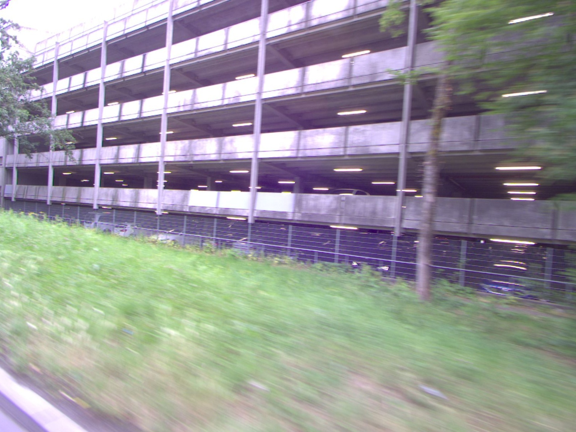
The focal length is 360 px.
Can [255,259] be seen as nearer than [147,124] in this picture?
Yes

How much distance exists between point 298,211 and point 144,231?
1216 centimetres

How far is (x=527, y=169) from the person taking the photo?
1535cm

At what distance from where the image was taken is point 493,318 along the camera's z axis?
8.04 metres

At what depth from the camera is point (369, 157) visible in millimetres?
14780

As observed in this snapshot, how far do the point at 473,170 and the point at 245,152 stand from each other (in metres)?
11.1

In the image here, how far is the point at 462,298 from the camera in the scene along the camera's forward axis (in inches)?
405

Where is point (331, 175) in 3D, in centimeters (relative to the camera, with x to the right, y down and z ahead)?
(277, -247, 2240)

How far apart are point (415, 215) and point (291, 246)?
5.88 m

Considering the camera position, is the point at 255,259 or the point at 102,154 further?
the point at 102,154

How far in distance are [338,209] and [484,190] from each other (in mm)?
14799

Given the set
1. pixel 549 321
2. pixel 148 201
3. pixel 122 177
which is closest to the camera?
pixel 549 321

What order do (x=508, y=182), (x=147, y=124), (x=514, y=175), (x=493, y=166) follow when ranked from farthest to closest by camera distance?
1. (x=147, y=124)
2. (x=508, y=182)
3. (x=514, y=175)
4. (x=493, y=166)

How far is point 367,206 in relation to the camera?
14.6 meters

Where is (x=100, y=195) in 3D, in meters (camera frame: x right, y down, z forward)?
(-13.71, -1.44, 26.36)

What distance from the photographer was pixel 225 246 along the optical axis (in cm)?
1889

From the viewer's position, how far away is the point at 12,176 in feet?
121

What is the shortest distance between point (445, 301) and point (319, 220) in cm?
675

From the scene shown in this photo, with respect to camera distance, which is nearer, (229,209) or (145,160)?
(229,209)

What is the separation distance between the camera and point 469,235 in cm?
1251

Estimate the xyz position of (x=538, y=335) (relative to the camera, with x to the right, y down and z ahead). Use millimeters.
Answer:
(5324, 2445, 7372)

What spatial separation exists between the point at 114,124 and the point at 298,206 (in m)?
16.9

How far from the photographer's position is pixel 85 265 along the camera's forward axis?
6.10 m
